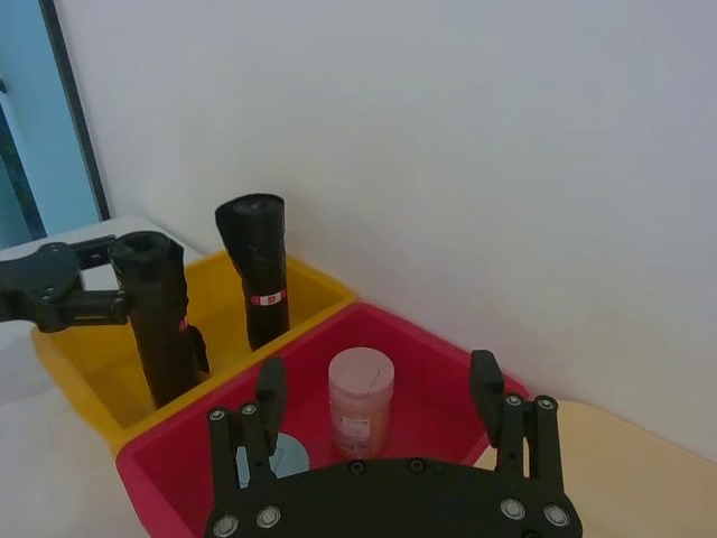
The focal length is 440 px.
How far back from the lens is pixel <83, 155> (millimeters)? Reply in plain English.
Pixel <83, 155> sits 748 mm from the camera.
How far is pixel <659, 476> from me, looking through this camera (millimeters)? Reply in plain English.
The range from the camera to pixel <659, 476> is 284 mm.
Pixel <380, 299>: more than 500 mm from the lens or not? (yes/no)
no
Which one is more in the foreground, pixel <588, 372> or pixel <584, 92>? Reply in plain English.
Weighing pixel <588, 372> against pixel <584, 92> for camera distance, the nearer is pixel <584, 92>.
